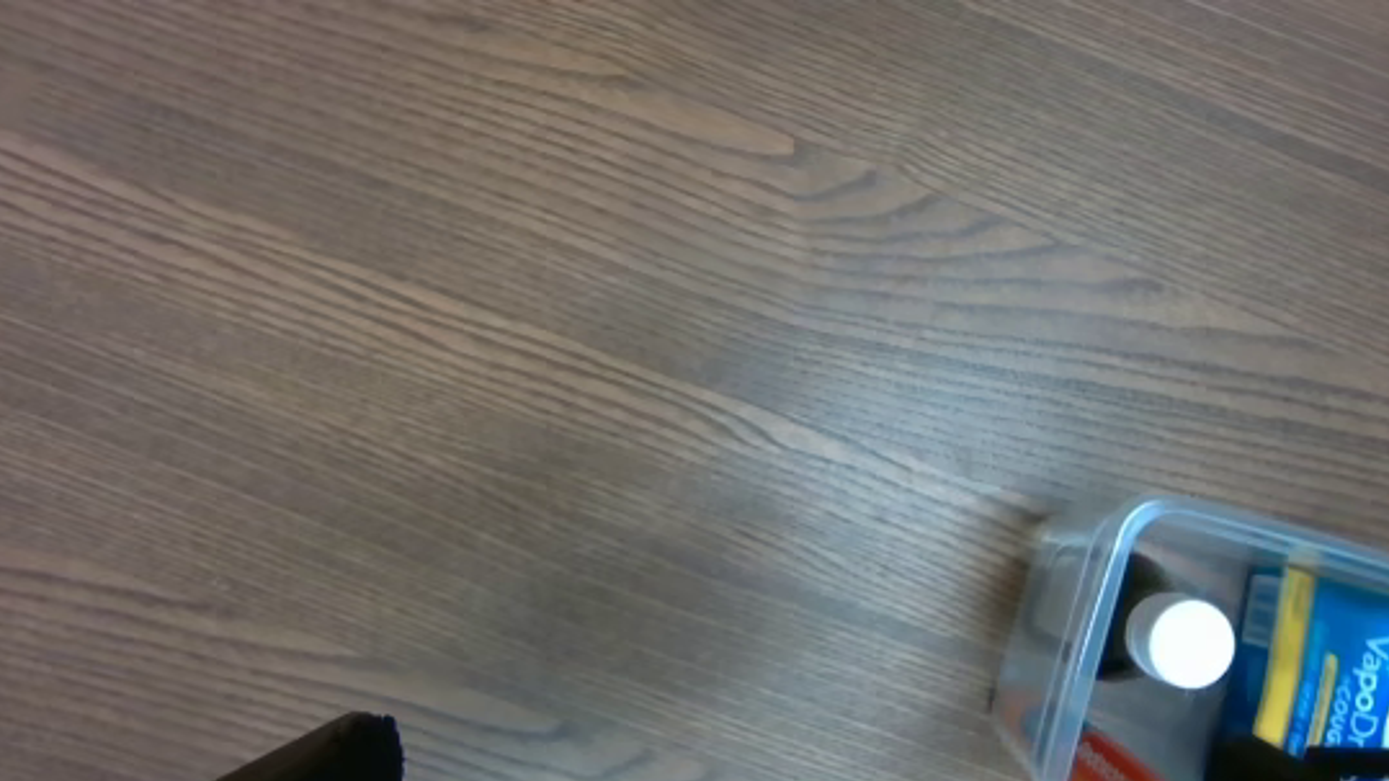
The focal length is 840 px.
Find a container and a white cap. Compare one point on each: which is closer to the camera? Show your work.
Container: pixel (1209, 542), depth ≈ 39.8 cm
White cap: pixel (1181, 632), depth ≈ 27.6 cm
Depths: 27.6 < 39.8
Closer to the camera: white cap
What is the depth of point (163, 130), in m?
0.359
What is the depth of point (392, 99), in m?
0.367
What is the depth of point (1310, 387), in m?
0.404
